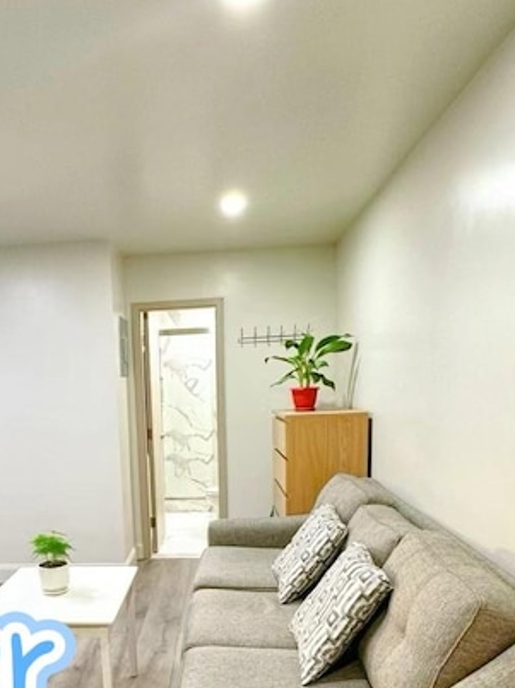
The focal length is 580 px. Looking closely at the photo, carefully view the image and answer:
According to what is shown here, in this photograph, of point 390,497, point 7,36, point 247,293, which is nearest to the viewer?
point 7,36

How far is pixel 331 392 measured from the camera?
4.59 metres

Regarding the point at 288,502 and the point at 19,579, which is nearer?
the point at 19,579

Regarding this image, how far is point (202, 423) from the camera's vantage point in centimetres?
696

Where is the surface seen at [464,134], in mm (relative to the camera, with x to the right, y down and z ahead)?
(671, -654, 2397)

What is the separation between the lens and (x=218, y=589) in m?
2.48

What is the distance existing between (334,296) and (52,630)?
3.29 meters

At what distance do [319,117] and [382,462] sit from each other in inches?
67.5

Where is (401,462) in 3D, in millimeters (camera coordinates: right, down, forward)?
(687, 615, 2953)

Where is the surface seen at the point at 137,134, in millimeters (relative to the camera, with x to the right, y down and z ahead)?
(-495, -771, 2510)

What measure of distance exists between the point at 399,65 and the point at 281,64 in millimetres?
392

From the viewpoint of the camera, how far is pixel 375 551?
6.85 feet

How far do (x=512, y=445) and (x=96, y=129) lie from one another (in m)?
1.85

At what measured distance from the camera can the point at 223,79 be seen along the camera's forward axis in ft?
7.11

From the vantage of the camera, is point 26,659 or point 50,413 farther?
point 50,413

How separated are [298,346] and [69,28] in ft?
7.60

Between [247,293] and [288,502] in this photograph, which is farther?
[247,293]

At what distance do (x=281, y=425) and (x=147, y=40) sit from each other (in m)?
2.23

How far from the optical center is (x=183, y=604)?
340cm

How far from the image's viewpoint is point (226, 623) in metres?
2.09

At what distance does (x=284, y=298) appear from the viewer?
4.71 m

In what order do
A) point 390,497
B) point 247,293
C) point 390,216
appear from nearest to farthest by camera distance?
point 390,497 < point 390,216 < point 247,293

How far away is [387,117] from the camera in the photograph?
104 inches
